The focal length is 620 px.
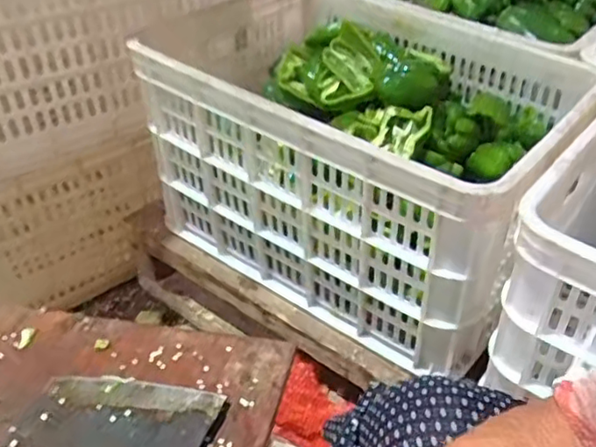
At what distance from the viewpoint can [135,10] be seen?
0.88 meters

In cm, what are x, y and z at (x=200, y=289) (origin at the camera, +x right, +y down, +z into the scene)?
(-14.4, 10.0, 96.1)

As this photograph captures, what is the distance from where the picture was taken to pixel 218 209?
0.86m

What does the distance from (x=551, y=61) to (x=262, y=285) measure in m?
0.50

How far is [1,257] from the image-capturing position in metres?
0.96

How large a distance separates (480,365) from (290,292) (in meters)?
0.27

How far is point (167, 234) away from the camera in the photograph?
0.98m

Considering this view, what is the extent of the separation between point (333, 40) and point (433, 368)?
0.48 metres

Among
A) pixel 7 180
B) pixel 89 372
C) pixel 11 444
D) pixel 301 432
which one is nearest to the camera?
pixel 11 444

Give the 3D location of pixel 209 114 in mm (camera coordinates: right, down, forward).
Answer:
(-104, -131, 771)

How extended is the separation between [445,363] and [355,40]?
46.8cm

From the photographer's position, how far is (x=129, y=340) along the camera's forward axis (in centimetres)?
58.7

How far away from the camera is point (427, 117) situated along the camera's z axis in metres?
0.81

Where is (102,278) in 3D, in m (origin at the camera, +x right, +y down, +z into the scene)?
(-0.324, 0.093, 1.104)

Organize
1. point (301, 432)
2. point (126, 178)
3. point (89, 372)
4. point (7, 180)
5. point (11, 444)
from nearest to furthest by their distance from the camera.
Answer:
point (11, 444) < point (89, 372) < point (301, 432) < point (7, 180) < point (126, 178)

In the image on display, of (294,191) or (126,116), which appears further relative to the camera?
(126,116)

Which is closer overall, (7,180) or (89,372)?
(89,372)

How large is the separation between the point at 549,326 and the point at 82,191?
721 millimetres

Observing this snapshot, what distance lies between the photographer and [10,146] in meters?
0.88

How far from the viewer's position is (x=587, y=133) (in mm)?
633

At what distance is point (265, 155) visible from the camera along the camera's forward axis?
2.389 ft

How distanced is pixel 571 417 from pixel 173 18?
2.650ft

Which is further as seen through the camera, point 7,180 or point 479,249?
point 7,180
